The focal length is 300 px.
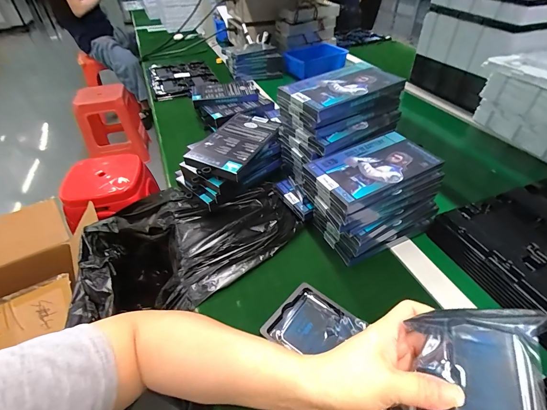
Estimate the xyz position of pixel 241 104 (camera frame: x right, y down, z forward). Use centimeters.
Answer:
(-8.2, -25.8, 75.9)

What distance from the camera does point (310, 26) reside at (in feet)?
3.417

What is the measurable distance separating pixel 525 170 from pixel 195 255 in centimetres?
74.3

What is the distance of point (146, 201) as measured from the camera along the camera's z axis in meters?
0.646

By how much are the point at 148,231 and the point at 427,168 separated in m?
0.514

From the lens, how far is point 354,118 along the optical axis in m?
0.436

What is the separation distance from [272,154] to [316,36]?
779 mm

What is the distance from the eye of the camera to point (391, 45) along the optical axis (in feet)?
4.128

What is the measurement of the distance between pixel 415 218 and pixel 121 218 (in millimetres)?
674

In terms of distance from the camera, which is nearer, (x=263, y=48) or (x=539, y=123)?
(x=539, y=123)

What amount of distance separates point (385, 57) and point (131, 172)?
46.04 inches

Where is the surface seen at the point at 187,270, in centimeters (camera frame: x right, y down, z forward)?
(-12.7, 9.7, 43.7)

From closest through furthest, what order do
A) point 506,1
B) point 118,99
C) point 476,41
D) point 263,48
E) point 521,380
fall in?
point 521,380 → point 506,1 → point 476,41 → point 263,48 → point 118,99

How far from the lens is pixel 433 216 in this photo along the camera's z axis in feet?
1.574

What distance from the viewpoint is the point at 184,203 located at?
1.725 ft

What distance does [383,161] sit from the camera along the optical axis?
403 millimetres

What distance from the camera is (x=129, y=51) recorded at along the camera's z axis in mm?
2214

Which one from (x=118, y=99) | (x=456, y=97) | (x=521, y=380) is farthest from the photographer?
(x=118, y=99)

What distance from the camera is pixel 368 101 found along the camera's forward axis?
16.83 inches

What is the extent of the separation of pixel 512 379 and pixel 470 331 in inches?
1.46

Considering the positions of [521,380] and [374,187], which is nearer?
[521,380]

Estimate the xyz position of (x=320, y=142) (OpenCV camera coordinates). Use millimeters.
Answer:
(66, -89, 419)

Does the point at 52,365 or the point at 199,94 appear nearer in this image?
the point at 52,365
